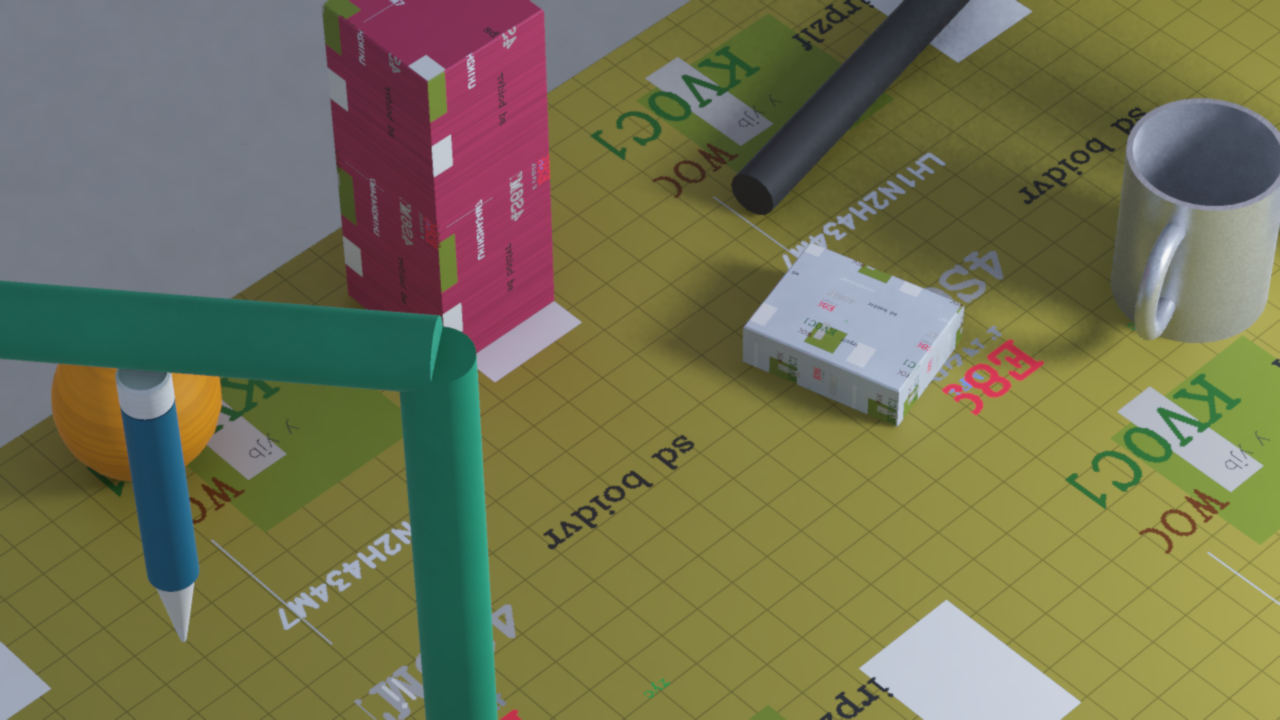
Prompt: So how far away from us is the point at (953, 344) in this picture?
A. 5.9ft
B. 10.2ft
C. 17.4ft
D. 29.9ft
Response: A. 5.9ft

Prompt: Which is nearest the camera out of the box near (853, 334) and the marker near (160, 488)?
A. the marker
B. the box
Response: A. the marker

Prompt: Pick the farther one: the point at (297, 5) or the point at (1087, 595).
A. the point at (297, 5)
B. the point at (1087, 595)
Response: A. the point at (297, 5)

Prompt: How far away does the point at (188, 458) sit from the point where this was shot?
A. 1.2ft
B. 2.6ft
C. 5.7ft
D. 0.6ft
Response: C. 5.7ft

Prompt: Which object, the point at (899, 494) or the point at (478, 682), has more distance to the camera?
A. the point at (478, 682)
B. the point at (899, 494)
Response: B. the point at (899, 494)

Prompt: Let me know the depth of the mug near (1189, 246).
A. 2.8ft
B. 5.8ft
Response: B. 5.8ft

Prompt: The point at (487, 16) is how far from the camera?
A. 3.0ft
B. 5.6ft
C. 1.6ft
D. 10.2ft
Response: B. 5.6ft

